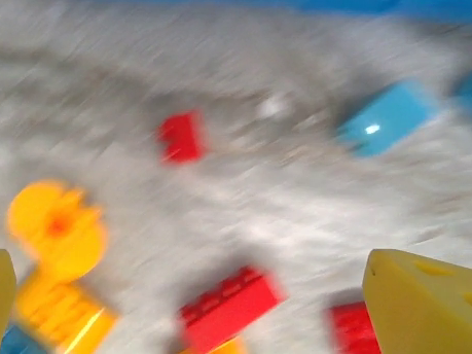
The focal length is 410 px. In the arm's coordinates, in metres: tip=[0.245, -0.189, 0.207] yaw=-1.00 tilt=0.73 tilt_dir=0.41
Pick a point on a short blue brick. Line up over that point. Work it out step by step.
Short blue brick: at (402, 108)
Spot straight below the gripper: (148, 244)
Gap right in the image ≈ 0.165 m
Gap up in the image ≈ 0.089 m
Image right, in the arm's axes = (cos(yaw), sin(yaw)) = (cos(-1.00), sin(-1.00)) = (0.540, -0.841)
Image up, in the arm's axes = (-sin(yaw), cos(yaw)) = (0.841, 0.540)
Move = gap right × image right + gap up × image up = 0.165 × (0.540, -0.841) + 0.089 × (0.841, 0.540) = (0.164, -0.091) m
Target = tip + move = (0.245, -0.189) + (0.164, -0.091) = (0.409, -0.280) m
Length of the move = √(0.164² + (-0.091)²) = 0.188 m
Already lined up (within 0.02 m)? 0.188 ≥ 0.02, so no
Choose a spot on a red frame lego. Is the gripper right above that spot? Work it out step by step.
Red frame lego: at (247, 294)
Spot straight below the gripper: (148, 244)
Gap right in the image ≈ 0.059 m
Gap up in the image ≈ -0.028 m
Image right, in the arm's axes = (cos(yaw), sin(yaw)) = (cos(-1.00), sin(-1.00)) = (0.540, -0.841)
Image up, in the arm's axes = (-sin(yaw), cos(yaw)) = (0.841, 0.540)
Move = gap right × image right + gap up × image up = 0.059 × (0.540, -0.841) + (-0.028) × (0.841, 0.540) = (0.008, -0.065) m
Target = tip + move = (0.245, -0.189) + (0.008, -0.065) = (0.253, -0.254) m
Length of the move = √(0.008² + (-0.065)²) = 0.065 m
Lined up (within 0.02 m)? 0.065 ≥ 0.02, so no
